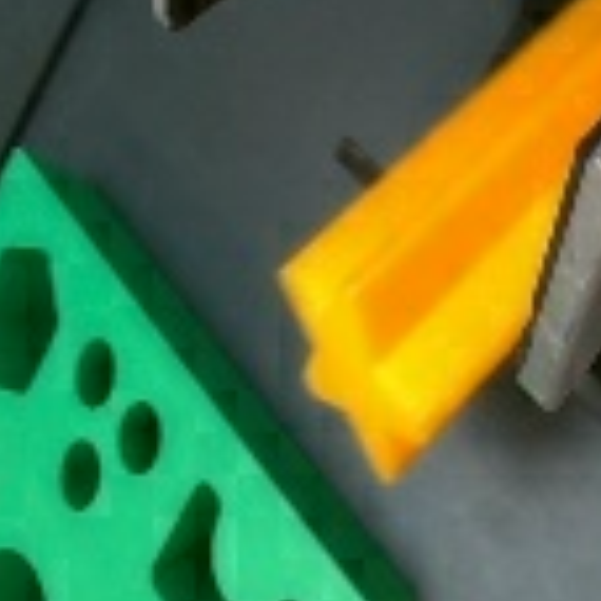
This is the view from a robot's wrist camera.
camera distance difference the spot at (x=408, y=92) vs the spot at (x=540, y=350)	8.6 in.
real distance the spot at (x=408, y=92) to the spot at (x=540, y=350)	9.0 in.
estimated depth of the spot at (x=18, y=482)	14.0 in.
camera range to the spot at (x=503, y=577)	12.1 in.
